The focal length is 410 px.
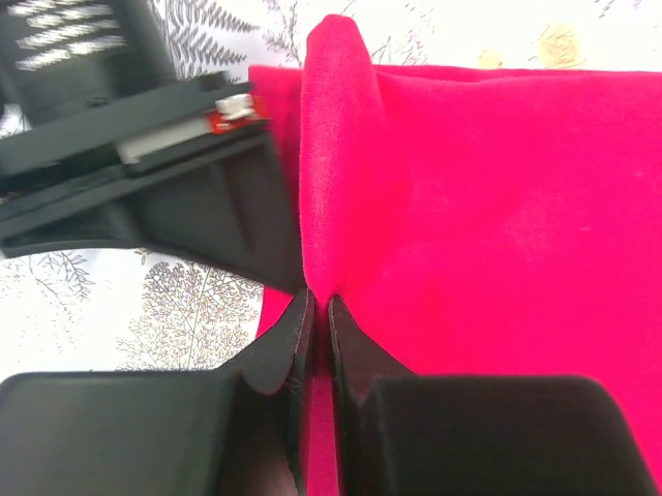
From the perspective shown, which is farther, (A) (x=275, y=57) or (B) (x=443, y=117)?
(A) (x=275, y=57)

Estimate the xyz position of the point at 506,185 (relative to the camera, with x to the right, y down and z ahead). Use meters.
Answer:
(0.078, -0.028, 0.171)

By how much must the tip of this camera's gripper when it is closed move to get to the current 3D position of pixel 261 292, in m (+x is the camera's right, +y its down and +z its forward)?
(-0.032, 0.004, 0.070)

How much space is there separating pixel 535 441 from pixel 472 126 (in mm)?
163

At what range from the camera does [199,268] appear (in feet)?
0.729

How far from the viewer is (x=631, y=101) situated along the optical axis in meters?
0.169

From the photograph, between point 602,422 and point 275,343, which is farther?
point 275,343

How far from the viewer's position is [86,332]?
226 mm

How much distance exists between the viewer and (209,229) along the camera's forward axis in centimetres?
16.1

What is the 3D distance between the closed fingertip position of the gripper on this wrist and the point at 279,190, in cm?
4.8

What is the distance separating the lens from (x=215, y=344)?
220 mm

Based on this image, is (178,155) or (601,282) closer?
(178,155)

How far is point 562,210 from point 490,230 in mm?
34

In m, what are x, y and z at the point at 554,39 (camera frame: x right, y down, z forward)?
(0.122, -0.111, 0.210)

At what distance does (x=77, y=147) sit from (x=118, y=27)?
42mm

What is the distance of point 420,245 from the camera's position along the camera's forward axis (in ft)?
0.536

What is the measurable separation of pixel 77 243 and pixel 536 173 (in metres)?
0.180

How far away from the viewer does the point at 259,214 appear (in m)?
0.165

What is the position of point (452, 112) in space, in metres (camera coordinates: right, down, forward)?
(0.055, -0.059, 0.172)

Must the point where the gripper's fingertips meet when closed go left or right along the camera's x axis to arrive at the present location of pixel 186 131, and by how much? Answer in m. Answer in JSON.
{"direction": "left", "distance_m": 0.044}

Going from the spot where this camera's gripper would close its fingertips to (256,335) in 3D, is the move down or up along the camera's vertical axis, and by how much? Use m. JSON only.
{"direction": "down", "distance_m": 0.027}

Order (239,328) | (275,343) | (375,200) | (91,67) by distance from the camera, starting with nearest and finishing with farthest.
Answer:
(275,343)
(91,67)
(375,200)
(239,328)

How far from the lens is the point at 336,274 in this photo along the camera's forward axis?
14.2 centimetres

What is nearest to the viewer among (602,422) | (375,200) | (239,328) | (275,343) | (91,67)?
(602,422)

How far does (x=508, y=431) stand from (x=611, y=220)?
181mm

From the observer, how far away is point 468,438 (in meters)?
0.030

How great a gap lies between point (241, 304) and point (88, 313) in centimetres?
8.9
